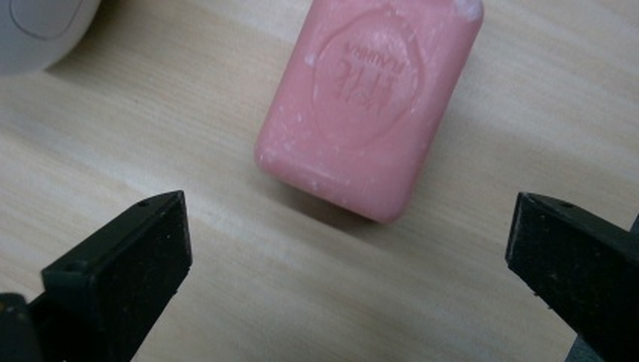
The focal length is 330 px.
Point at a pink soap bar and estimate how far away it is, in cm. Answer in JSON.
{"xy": [380, 56], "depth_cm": 9.9}
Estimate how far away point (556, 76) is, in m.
0.121
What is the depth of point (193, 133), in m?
0.138
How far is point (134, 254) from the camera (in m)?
0.065
